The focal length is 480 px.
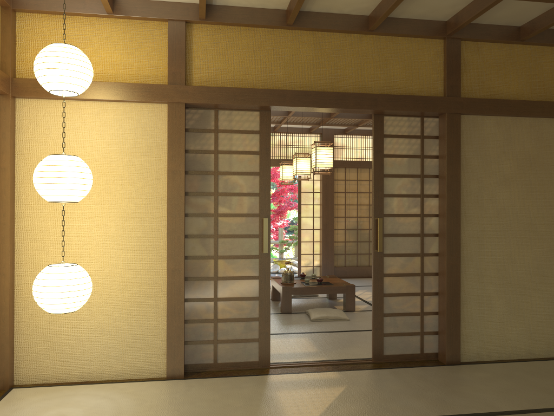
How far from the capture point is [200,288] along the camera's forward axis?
4.09 m

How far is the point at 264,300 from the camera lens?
13.7 ft

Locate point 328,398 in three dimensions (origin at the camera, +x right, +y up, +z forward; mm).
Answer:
(372, -1370, 3456)

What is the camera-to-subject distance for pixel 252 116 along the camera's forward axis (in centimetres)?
417

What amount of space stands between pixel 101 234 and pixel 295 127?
20.1 ft

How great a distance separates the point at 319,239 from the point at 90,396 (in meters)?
6.68

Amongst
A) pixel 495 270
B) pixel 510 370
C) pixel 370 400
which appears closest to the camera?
pixel 370 400

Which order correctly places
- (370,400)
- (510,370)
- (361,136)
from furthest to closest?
(361,136) → (510,370) → (370,400)

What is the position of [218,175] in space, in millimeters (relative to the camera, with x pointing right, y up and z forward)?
(-504, 276, 4116)

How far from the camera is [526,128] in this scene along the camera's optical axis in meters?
4.44

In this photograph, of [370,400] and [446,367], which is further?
[446,367]

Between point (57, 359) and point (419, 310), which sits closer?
point (57, 359)

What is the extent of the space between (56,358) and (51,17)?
268 cm

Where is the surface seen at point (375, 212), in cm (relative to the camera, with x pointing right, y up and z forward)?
(89, -4, 433)

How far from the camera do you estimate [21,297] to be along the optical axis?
3.74 meters

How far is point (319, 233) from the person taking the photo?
974 cm

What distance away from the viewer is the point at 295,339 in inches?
198

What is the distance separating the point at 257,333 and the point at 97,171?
6.24ft

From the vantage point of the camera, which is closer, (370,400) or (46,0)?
(370,400)

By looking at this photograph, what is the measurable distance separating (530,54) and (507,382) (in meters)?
2.92

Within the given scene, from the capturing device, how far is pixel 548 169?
448cm

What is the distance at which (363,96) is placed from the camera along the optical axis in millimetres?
4121

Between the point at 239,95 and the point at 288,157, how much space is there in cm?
561
